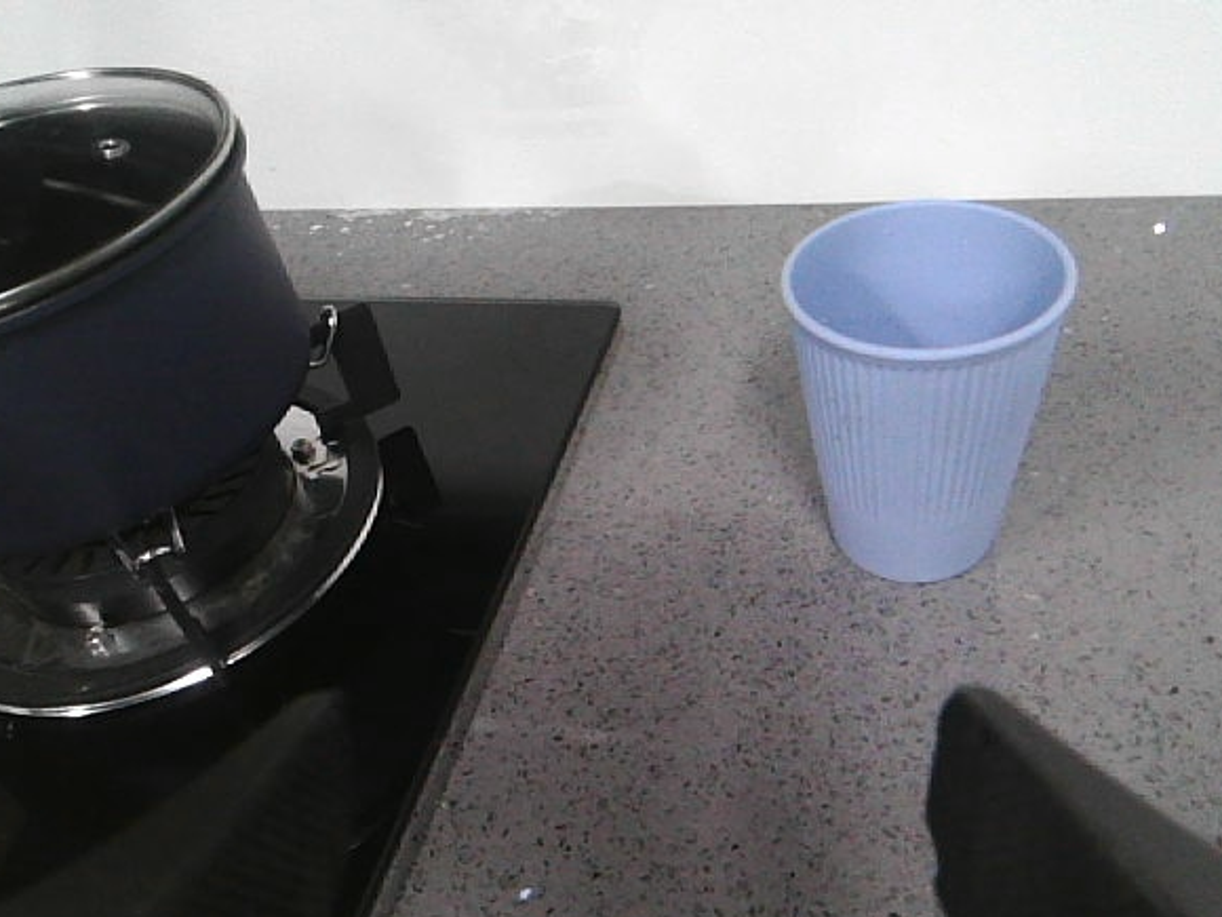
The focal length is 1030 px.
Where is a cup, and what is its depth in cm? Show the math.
Pixel: (925, 304)
Edge pixels: (843, 550), (954, 203)
Span in the image = sqrt((954 - 843)^2 + (550 - 203)^2) = 364 px
Physical span: about 11.9 cm
Depth = focal length * physical span / span in the image = 1030 * 11.9 / 364 = 33.7 cm
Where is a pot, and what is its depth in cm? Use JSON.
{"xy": [144, 338], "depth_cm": 29.8}
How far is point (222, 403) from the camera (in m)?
0.328
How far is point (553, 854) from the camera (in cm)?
30.0
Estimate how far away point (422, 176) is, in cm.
58.7
